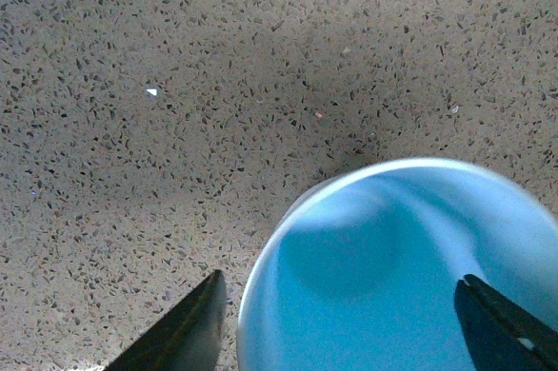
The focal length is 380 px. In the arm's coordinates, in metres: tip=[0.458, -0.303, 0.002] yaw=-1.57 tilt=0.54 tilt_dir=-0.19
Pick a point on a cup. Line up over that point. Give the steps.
Cup: at (341, 328)
Going straight down, the gripper lands at: (306, 256)
Gap right in the image ~ 0.013 m
Gap up in the image ~ -0.026 m
Image right, in the arm's axes = (cos(yaw), sin(yaw)) = (cos(-1.57), sin(-1.57)) = (0.001, -1.000)
Image up, in the arm's axes = (-sin(yaw), cos(yaw)) = (1.000, 0.001)
Move = gap right * image right + gap up * image up = 0.013 * (0.001, -1.000) + (-0.026) * (1.000, 0.001) = (-0.026, -0.013) m
New position = tip + move = (0.458, -0.303) + (-0.026, -0.013) = (0.432, -0.316) m
Length of the move = sqrt((-0.026)**2 + (-0.013)**2) = 0.029 m
Already lined up (within 0.02 m)? 0.029 >= 0.02, so no
